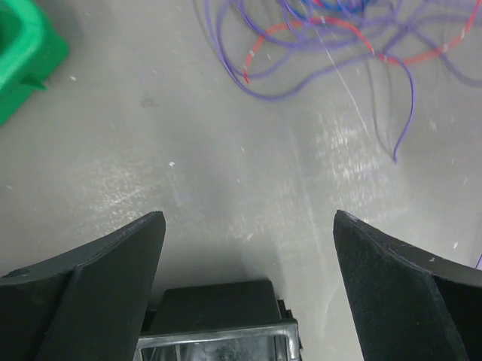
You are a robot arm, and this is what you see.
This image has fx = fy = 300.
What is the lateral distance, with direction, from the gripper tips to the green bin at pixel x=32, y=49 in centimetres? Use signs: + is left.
13.4

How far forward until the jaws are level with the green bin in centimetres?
9.7

